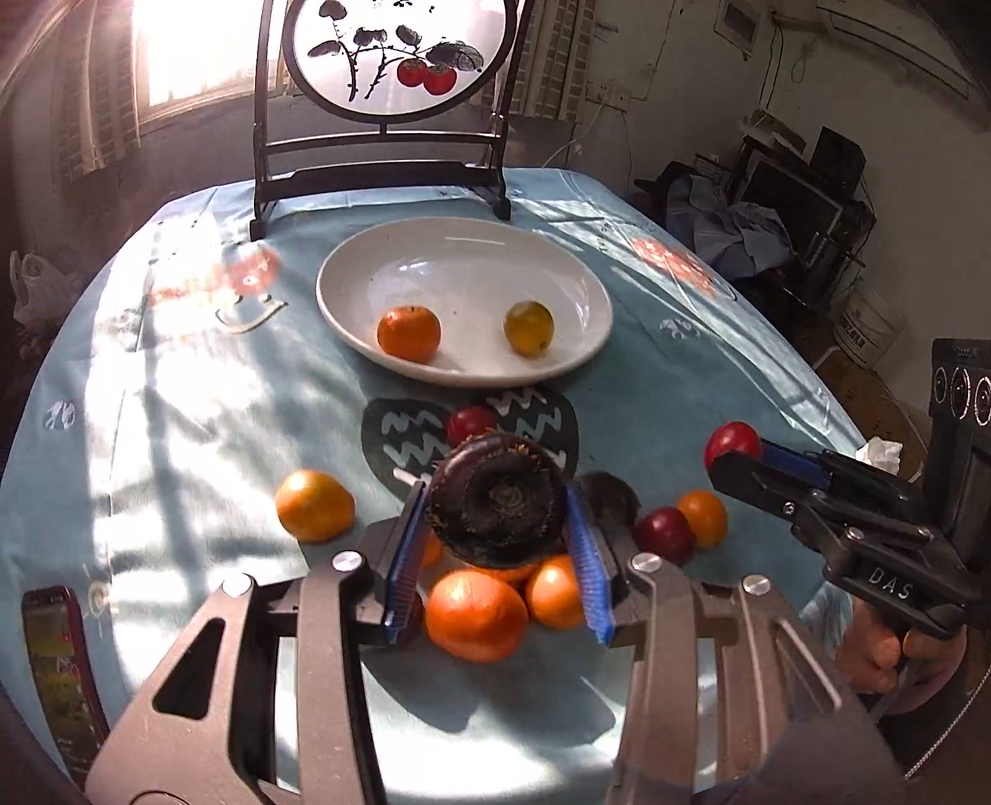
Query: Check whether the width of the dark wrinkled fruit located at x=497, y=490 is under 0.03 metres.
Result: no
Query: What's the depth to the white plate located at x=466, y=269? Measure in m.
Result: 0.375 metres
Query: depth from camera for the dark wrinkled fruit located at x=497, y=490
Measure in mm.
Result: 111 millimetres
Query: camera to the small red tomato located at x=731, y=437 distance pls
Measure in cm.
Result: 14.1 centimetres
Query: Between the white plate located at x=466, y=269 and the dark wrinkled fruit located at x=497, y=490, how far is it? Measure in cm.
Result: 30.8 centimetres
